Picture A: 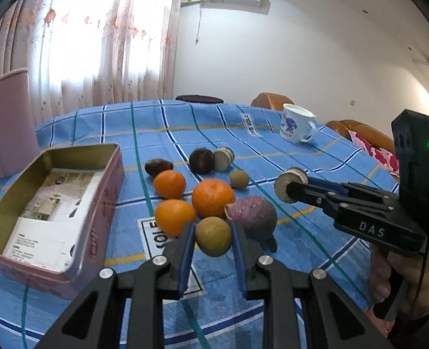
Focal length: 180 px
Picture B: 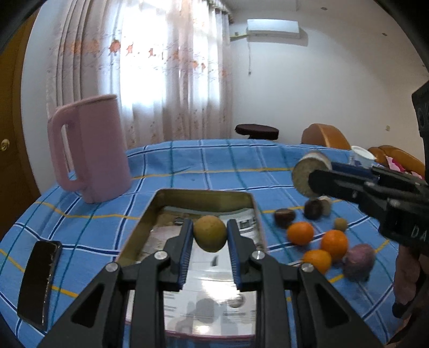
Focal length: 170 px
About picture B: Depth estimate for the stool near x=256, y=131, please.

195.8 centimeters

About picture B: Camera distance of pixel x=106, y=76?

67.8 centimeters

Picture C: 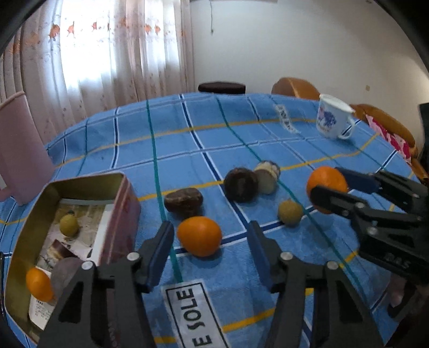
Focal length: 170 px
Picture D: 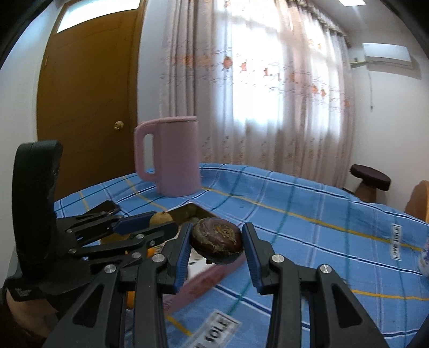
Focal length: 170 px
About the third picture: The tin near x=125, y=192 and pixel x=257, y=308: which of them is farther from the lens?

the tin near x=125, y=192

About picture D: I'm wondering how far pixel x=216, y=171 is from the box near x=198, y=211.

22.2 centimeters

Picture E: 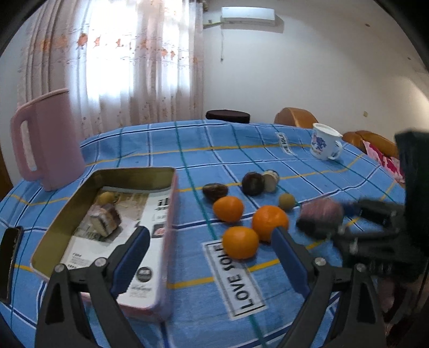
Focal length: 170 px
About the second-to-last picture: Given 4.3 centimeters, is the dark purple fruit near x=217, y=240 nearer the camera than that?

no

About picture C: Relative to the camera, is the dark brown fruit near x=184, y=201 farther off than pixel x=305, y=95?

no

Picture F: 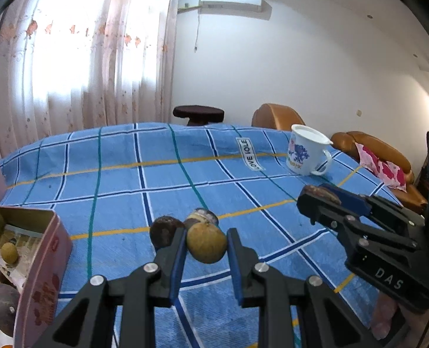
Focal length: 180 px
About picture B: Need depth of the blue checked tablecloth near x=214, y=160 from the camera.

41.5 centimeters

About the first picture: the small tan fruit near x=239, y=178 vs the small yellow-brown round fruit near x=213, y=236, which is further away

the small tan fruit

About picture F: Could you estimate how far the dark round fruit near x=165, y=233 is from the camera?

16.2 centimeters

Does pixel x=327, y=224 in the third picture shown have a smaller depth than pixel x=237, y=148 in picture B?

yes

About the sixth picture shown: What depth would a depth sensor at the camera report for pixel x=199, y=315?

11.5 centimeters

